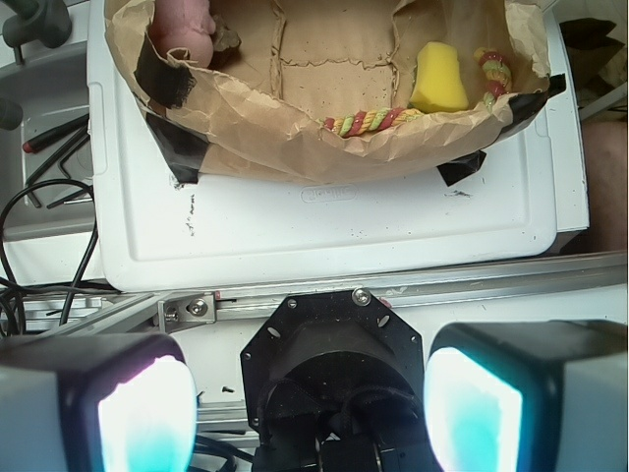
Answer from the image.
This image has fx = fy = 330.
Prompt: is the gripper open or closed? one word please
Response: open

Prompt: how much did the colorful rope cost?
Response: can't tell from the photo

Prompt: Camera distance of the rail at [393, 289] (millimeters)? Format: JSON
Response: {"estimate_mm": 282}

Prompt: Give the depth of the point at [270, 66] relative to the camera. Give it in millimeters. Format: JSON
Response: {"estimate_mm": 285}

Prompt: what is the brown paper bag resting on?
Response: the paper bag is on top of a white plastic lid or tray.

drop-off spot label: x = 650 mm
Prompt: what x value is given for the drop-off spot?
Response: 650 mm

